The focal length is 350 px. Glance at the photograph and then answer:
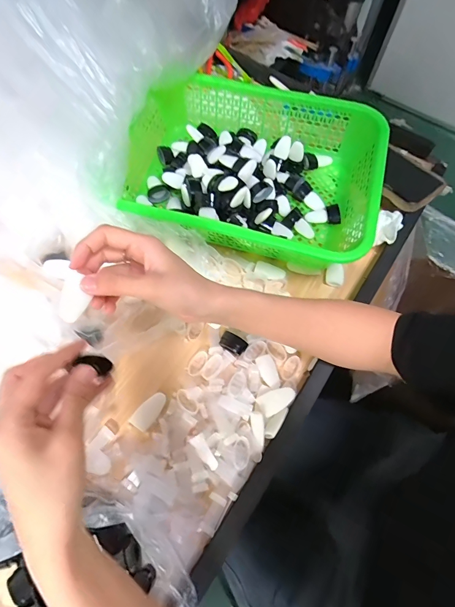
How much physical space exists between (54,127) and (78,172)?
0.049m

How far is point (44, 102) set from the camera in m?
0.356

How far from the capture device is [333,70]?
135.4 cm

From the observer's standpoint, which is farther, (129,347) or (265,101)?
(265,101)

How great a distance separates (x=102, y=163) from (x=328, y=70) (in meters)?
1.303

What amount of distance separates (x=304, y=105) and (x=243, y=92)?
0.318 feet

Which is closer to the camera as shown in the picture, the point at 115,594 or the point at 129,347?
the point at 115,594

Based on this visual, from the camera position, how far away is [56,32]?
1.096 feet

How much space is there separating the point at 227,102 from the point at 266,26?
0.995m

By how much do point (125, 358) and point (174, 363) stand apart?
6.0cm

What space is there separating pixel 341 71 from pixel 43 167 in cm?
146.7

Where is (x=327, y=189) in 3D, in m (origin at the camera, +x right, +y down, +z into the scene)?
(0.156, -0.179, 0.545)

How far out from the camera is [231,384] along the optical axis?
0.406 metres

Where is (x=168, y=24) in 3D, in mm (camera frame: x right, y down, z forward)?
(-79, -375, 466)

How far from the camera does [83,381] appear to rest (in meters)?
0.272

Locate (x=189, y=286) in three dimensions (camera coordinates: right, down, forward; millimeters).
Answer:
(-34, -15, 308)

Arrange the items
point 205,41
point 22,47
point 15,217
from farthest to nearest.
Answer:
point 205,41 > point 15,217 > point 22,47

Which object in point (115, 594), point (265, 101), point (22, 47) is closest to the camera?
point (115, 594)

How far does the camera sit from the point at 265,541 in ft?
1.406

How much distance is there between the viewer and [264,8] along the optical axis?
1.283 m

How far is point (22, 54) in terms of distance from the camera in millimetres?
325

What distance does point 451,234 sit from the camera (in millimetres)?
609

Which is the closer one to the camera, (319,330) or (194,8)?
(319,330)
